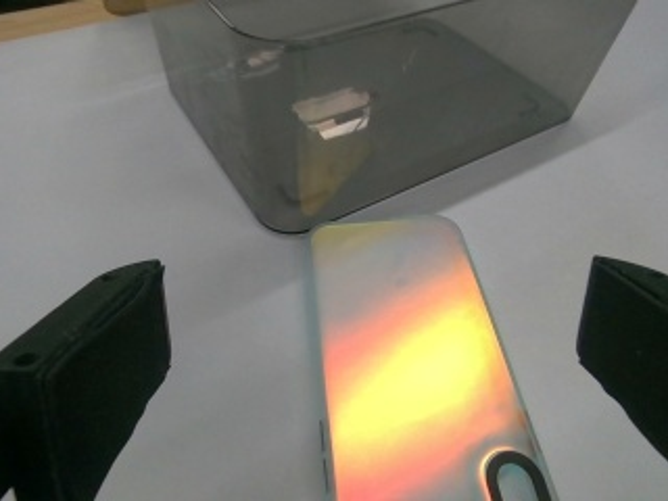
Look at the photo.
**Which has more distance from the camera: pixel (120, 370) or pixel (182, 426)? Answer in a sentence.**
Between pixel (182, 426) and pixel (120, 370), the one lying at greater depth is pixel (182, 426).

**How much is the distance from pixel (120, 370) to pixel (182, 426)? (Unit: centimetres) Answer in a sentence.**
Pixel (182, 426) lies at a distance from pixel (120, 370) of about 10.3 cm.

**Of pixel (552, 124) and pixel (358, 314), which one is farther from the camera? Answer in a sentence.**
Given pixel (358, 314) and pixel (552, 124), the farther one from the lens is pixel (552, 124).

